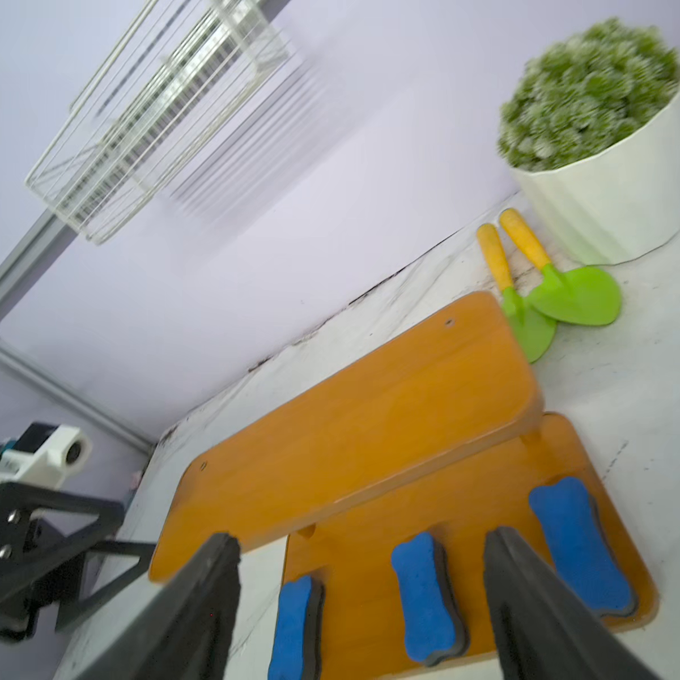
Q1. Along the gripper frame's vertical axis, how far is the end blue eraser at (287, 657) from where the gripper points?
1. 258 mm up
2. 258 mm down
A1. 2. 258 mm down

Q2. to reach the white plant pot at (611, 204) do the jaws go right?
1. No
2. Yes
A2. 2. Yes

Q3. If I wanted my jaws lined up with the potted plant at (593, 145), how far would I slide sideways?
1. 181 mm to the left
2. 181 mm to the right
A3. 2. 181 mm to the right

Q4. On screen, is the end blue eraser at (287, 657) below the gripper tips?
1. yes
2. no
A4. 1. yes

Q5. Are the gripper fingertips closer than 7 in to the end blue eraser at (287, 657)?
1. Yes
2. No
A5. 2. No

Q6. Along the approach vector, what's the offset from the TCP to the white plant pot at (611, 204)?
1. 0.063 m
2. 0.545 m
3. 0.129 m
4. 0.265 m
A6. 4. 0.265 m

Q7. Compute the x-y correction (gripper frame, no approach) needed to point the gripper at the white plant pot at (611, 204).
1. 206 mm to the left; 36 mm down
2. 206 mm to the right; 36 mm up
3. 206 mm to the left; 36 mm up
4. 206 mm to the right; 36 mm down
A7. 2. 206 mm to the right; 36 mm up

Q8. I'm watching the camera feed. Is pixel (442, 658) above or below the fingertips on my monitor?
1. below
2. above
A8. 1. below

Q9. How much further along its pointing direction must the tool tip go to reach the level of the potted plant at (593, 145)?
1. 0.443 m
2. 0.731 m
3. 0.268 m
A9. 3. 0.268 m

